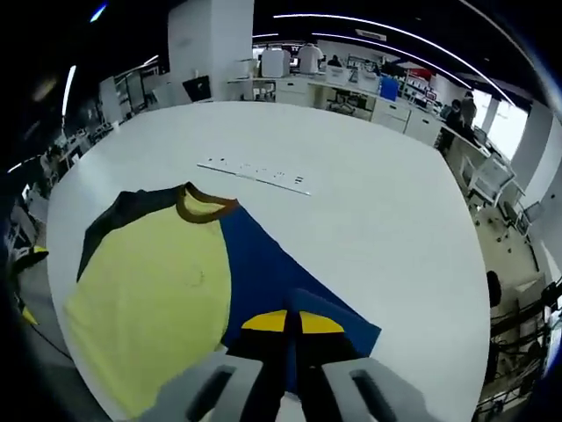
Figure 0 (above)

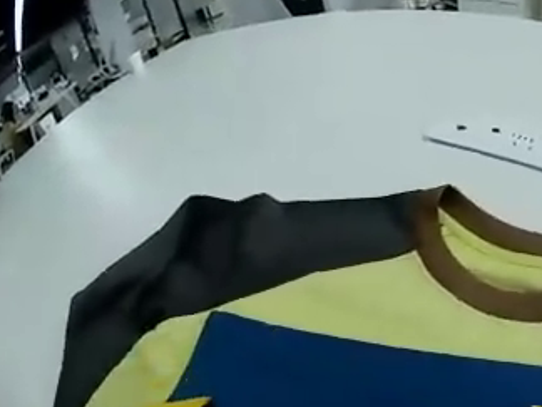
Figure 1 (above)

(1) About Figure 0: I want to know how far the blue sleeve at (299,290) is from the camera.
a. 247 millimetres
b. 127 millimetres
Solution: b. 127 millimetres
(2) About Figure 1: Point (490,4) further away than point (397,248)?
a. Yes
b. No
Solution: a. Yes
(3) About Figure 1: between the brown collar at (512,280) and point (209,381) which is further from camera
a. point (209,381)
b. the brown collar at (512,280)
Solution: a. point (209,381)
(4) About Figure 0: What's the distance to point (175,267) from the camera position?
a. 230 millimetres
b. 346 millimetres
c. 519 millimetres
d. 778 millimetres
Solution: a. 230 millimetres
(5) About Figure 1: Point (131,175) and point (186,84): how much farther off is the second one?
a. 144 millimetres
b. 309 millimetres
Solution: b. 309 millimetres
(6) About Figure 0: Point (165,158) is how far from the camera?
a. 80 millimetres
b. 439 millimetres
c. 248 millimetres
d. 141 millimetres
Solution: b. 439 millimetres
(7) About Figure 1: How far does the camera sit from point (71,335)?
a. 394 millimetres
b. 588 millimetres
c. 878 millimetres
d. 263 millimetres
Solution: d. 263 millimetres
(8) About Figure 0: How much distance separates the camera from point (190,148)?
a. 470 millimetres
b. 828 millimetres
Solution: a. 470 millimetres
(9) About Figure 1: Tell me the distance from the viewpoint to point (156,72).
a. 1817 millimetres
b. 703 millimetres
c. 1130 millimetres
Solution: c. 1130 millimetres
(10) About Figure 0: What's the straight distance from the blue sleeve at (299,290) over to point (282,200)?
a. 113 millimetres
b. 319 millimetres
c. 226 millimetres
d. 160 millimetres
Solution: c. 226 millimetres
